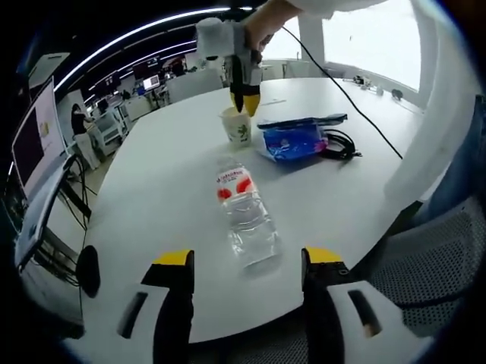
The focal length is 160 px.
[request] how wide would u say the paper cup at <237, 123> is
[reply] about 2.2 inches
